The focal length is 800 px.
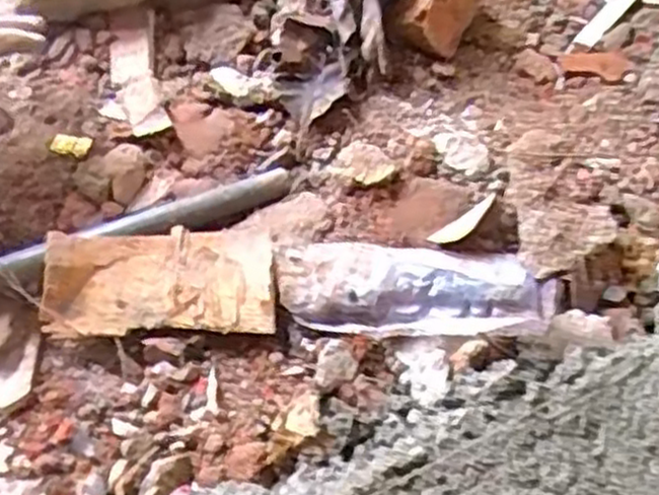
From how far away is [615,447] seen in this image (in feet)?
1.413

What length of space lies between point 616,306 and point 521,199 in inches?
3.65

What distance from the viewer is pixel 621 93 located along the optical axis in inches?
23.20

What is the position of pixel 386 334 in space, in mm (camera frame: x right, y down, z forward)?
(36, 54, 504)

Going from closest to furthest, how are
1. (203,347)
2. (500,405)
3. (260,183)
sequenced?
(500,405)
(203,347)
(260,183)

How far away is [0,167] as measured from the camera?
56.6cm

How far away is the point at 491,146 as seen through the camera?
55.5 centimetres

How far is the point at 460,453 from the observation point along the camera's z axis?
1.418 ft

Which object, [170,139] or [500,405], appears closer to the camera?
[500,405]

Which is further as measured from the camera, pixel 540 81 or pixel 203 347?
pixel 540 81

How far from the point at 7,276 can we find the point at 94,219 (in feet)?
0.237

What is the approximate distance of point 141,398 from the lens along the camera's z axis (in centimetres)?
49.4

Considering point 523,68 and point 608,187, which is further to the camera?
point 523,68

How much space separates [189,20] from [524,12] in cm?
26.3

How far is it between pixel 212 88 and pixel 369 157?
0.446ft

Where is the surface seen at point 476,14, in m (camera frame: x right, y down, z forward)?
(0.114, -0.181, 0.618)

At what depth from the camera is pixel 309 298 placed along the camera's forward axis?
513 millimetres

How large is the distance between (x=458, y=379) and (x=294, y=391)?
0.101 meters

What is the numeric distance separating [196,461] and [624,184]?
1.096 ft

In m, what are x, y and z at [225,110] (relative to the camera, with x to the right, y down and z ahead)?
(-0.075, -0.100, 0.584)

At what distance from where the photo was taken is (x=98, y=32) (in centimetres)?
60.4

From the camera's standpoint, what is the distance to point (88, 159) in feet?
1.846

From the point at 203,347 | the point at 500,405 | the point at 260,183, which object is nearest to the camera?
the point at 500,405
